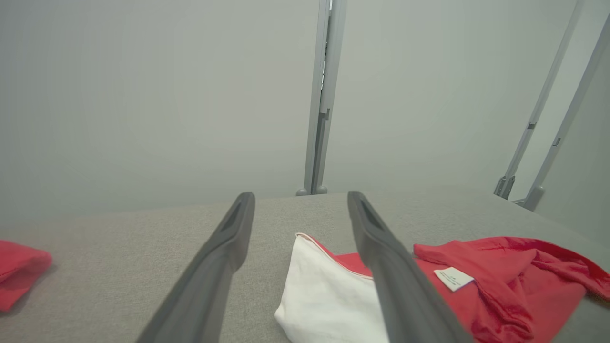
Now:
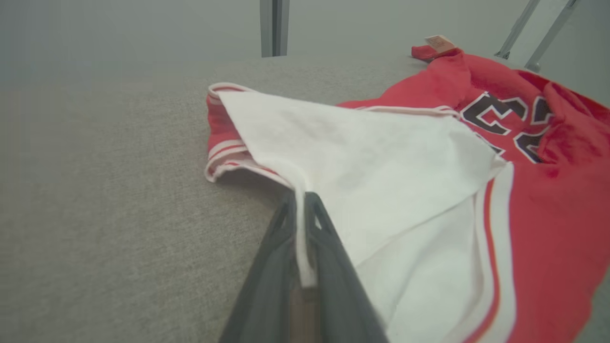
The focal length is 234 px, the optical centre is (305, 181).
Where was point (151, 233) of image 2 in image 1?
[268, 316]
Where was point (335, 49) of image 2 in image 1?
[360, 178]
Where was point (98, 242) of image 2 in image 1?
[244, 318]
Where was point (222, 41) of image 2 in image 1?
[278, 173]
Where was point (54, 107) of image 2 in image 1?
[199, 232]
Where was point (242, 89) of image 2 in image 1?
[309, 239]
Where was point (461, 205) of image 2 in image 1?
hidden
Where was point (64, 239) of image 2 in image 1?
[227, 315]
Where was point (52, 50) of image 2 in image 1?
[167, 175]
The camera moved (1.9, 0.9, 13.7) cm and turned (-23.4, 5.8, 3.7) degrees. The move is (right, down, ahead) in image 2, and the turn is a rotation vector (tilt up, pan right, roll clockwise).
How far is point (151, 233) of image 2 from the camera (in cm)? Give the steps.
Match in image 1: (268, 316)
Lens distortion: small
Corrected for the turn = (268, 316) rotated by (23.4, -5.8, -3.7) degrees = (255, 212)
Shift in x = 255 − 151 = 104 px
Pixels from centre = 255 − 305 = -50 px
Depth = (focal length × move right − pixels from centre × move ahead) ÷ shift = (234 × 1.9 − (-50) × 13.7) ÷ 104 = (444.6 − (-685)) ÷ 104 = 1129.6 ÷ 104 = 10.9 cm
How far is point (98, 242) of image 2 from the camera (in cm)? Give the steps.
Match in image 1: (244, 318)
Lens distortion: too large to triangulate
Depth ≈ 10.1 cm
